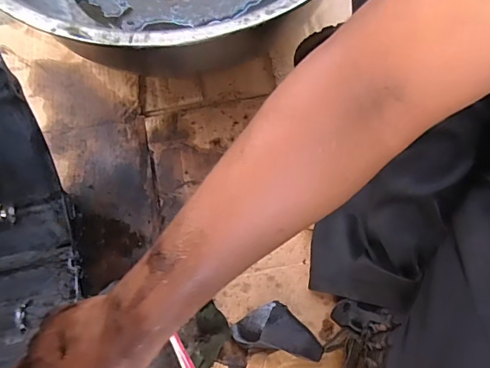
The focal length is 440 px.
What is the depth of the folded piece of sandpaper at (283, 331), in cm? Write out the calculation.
Opposite edges: (231, 331), (323, 346)
Actual size ≈ 10.0 cm
Size in the image = √((323 − 231)² + (346 − 331)²) = 93 px
Depth = focal length × actual size / size in the image = 440 × 10.0 / 93 = 47.3 cm
